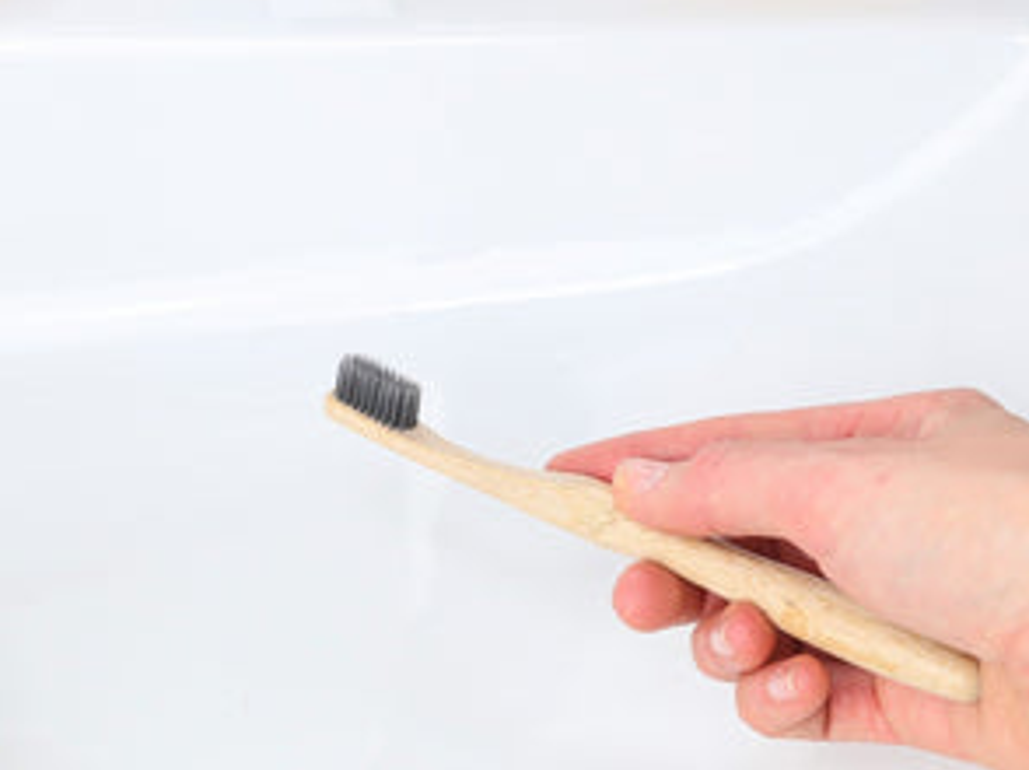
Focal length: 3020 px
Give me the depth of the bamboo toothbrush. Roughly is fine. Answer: 845 millimeters
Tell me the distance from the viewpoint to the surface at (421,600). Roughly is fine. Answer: 936 millimeters
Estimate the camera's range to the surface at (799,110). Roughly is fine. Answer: 1000 millimeters
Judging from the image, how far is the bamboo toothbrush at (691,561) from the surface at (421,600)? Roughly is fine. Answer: 121 millimeters
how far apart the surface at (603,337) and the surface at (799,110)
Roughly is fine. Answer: 99 millimeters
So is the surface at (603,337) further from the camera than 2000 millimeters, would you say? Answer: no
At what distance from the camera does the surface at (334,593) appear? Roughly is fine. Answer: 935 millimeters
